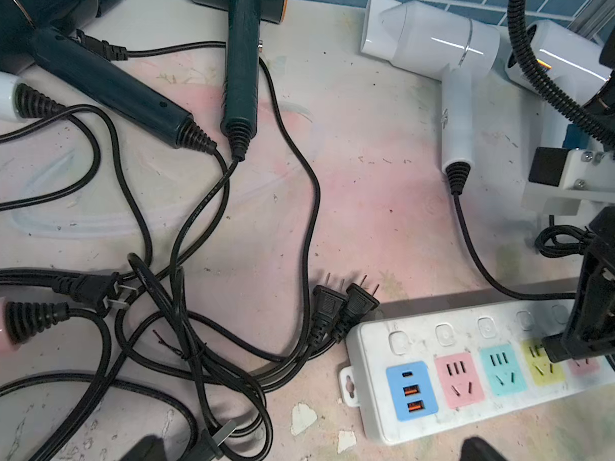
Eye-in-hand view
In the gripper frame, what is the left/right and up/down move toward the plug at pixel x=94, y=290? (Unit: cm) The gripper should go 14.4cm to the left and 3.7cm down.
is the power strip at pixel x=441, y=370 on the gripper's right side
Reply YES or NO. YES
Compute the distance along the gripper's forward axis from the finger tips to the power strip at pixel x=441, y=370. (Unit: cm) Approximately 12.3cm.
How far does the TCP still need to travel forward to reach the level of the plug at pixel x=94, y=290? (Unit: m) 0.124m ahead.
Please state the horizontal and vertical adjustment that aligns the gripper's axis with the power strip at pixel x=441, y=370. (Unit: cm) It's 9.4cm to the right and 10.2cm down.
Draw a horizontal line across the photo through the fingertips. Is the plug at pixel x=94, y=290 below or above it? In the photo, the plug at pixel x=94, y=290 is above the fingertips.
